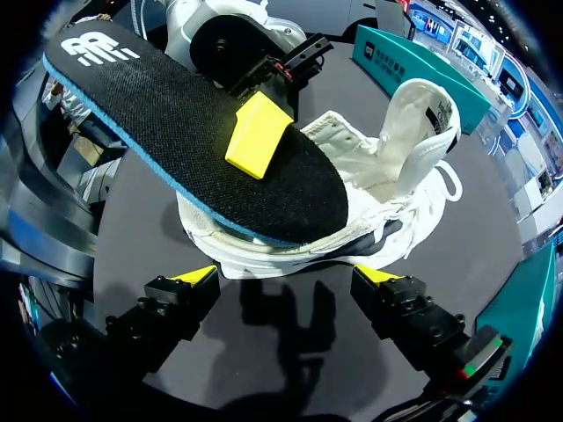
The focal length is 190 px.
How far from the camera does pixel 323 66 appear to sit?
0.42 meters

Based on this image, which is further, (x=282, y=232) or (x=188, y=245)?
(x=188, y=245)

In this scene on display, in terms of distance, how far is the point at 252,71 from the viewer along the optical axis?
11.6cm

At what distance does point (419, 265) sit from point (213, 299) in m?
0.23

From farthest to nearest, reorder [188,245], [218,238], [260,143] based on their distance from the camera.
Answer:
[188,245] → [218,238] → [260,143]

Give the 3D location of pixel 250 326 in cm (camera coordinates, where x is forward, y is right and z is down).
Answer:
(15.9, -3.6, 12.8)

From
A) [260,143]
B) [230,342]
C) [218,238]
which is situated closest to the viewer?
[260,143]

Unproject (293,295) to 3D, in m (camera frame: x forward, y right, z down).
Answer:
(0.175, 0.008, 0.096)

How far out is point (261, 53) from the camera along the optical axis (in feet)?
0.39

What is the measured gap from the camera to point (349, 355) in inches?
5.51

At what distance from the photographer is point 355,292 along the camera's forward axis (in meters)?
0.11

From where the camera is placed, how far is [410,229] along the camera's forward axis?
0.491ft

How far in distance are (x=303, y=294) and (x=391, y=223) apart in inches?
4.35

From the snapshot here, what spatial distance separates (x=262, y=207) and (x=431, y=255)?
239 millimetres

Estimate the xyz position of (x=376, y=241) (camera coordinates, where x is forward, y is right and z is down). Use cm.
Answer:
(13.6, 7.3, 3.1)

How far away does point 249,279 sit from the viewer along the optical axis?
0.18 m

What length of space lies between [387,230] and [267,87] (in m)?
0.14

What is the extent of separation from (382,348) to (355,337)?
4.1cm

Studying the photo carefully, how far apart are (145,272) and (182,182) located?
205mm

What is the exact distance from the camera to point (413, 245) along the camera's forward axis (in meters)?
0.16

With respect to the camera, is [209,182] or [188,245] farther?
[188,245]

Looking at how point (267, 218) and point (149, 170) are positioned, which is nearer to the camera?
point (267, 218)

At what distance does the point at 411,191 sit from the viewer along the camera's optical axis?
0.10m
